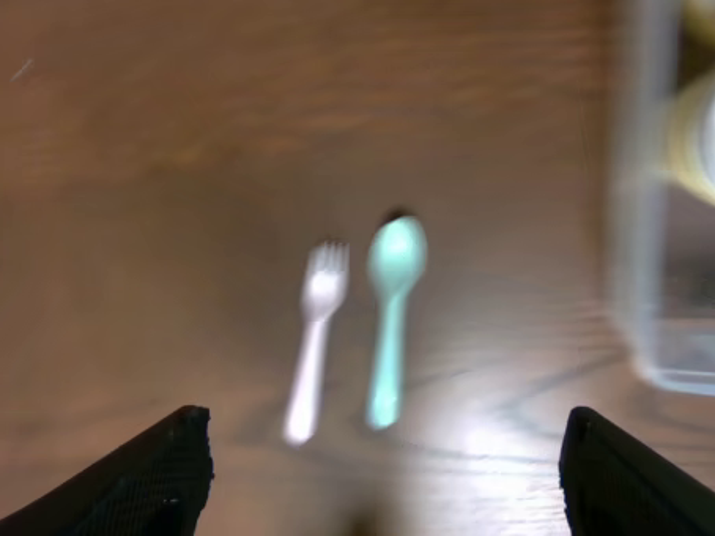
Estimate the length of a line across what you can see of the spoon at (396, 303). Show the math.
Real size ≈ 15.7 cm
Opposite edges: (395, 420), (398, 217)
Size in the image = √((398 - 395)² + (420 - 217)²) = 203 px
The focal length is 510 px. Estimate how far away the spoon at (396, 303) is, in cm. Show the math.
Depth = focal length × real size / size in the image = 510 × 15.7 / 203 = 39.4 cm
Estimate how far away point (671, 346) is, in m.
0.364
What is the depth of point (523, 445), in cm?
38.8
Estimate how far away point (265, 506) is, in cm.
42.1
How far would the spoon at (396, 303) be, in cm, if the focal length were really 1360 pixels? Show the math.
Depth = focal length × real size / size in the image = 1360 × 15.7 / 203 = 105.2 cm
